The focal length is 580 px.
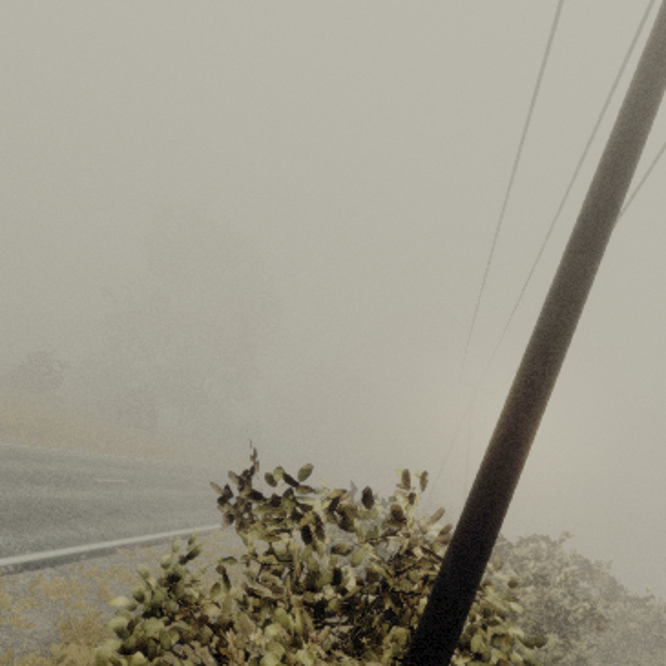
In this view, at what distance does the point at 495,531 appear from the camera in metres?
3.50

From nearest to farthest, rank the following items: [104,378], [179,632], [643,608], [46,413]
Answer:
[179,632] → [643,608] → [46,413] → [104,378]

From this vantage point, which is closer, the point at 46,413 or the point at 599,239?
the point at 599,239

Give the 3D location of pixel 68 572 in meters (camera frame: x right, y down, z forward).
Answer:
(-4.58, 4.22, 10.17)

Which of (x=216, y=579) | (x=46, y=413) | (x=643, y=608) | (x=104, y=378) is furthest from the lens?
(x=104, y=378)

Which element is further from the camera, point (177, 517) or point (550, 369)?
point (177, 517)

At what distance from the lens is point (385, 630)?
3912mm

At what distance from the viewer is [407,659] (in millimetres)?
3317

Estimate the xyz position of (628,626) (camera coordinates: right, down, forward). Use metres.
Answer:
(8.26, 8.21, 14.85)

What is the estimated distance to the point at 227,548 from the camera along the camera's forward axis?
1572 centimetres

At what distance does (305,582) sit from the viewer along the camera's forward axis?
4064mm

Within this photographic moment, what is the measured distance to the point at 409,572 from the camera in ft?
13.7

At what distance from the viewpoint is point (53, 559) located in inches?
404

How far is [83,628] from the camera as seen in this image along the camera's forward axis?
23.3 feet

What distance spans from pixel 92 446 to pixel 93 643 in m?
20.1

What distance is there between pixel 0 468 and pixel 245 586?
13.3 metres
